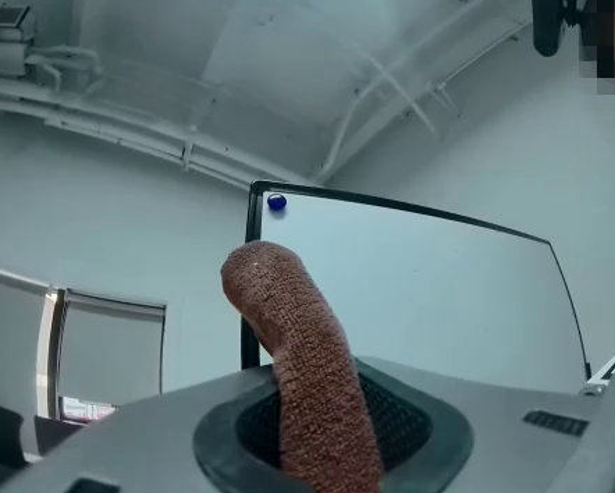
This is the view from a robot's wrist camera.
When you look at this photo, can you tell me which of the two, point 231,351 or point 287,163, is positioned farther away from the camera that took it? Point 287,163, by depth.
Depth to point 160,261, please. I'd say 1.36 metres.
How far apart are point 141,322 and point 427,162 in real space, point to point? roughly 2.51 metres
What's the camera depth reading for point 141,322? About 1.16 metres.
Which has the larger depth value, point 427,162 or point 483,347? Point 427,162 is further.
I'm wondering how far point 483,347 is from point 365,265. 0.28 metres or so.
Estimate, in the real 3D scene, the distance from point 231,351 to point 160,261. My estimate is 0.83 metres.
